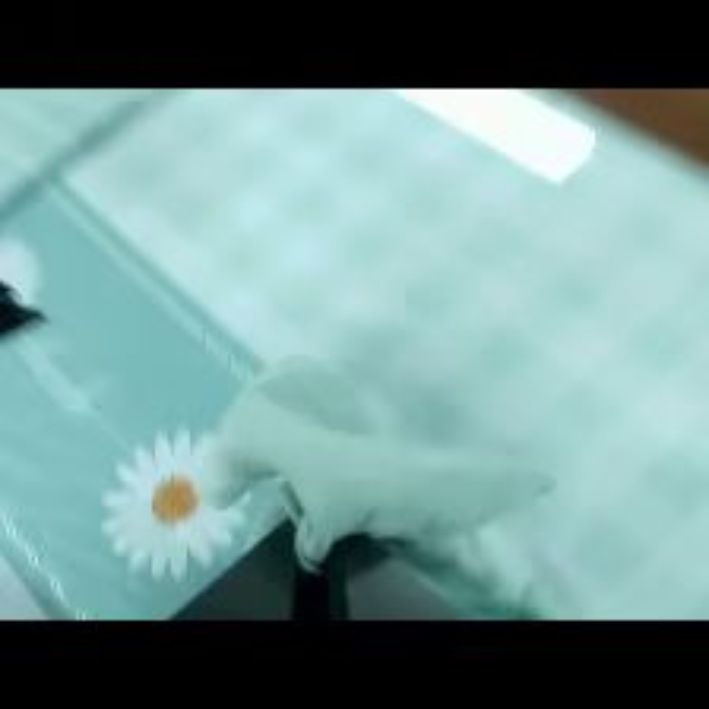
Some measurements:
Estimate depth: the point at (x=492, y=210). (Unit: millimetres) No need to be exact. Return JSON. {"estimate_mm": 594}
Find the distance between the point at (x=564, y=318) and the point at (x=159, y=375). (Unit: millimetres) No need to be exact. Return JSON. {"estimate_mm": 327}
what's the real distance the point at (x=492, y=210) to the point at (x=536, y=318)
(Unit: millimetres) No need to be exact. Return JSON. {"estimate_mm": 107}
